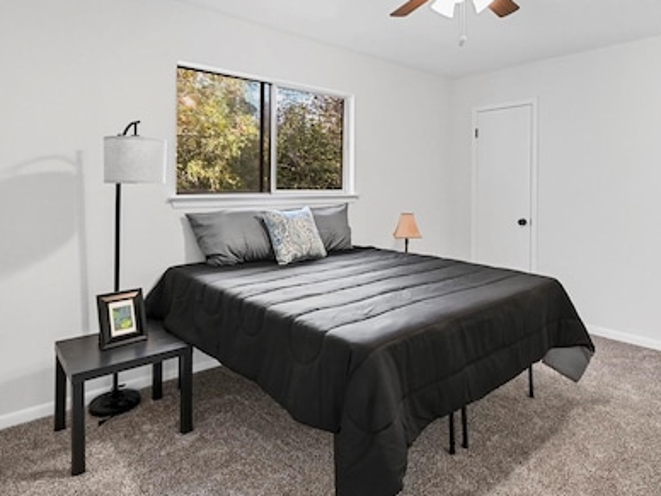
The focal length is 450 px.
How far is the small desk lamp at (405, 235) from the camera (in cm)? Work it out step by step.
Opposite edges: (407, 212), (407, 253)
Actual span ≈ 37.7 cm
Span in pixels = 253 - 212 = 41 px
Distance = focal length · actual span / span in pixels = 450 · 37.7 / 41 = 413.8 cm
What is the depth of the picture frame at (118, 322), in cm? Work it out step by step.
Opposite edges: (119, 291), (124, 344)
Actual span ≈ 28.4 cm
Span in pixels = √((124 - 119)² + (344 - 291)²) = 53 px
Distance = focal length · actual span / span in pixels = 450 · 28.4 / 53 = 241.1 cm
